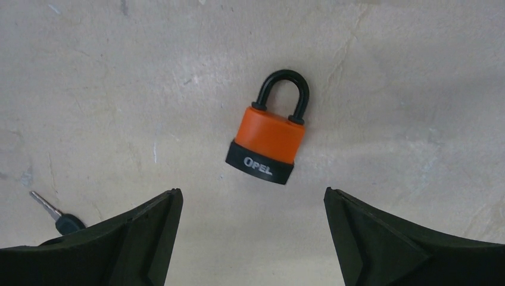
Tell me how wide the orange padlock is. Use centimeters. Roughly is fine. Spell it out.
Four centimetres

the depth at the orange padlock in centimeters? Roughly is fine. Spell it out.
Seventeen centimetres

Kindly provide the distance between the small key near column 69, row 223 and the orange padlock near column 265, row 144. Use centimeters. Roughly is fine. Spell it out.
Twenty-two centimetres

Work out how long the orange padlock is. Use centimeters. Roughly is fine. Spell it out.
Seven centimetres

